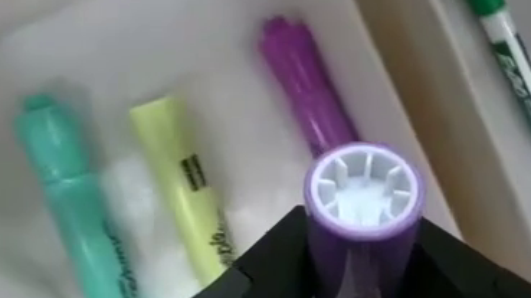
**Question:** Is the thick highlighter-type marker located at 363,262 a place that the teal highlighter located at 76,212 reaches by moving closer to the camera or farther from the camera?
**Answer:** closer

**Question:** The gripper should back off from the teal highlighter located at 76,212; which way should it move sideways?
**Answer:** right

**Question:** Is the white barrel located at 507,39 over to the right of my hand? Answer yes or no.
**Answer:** yes

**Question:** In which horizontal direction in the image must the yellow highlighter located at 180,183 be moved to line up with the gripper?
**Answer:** right

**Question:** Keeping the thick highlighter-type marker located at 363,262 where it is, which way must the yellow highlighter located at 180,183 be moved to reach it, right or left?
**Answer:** right

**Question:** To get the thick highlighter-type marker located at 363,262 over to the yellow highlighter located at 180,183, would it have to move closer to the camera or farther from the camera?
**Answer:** farther

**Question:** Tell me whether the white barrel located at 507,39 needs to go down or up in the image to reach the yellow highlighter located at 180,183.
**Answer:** down

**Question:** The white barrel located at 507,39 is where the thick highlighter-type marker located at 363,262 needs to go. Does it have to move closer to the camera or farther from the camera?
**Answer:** farther

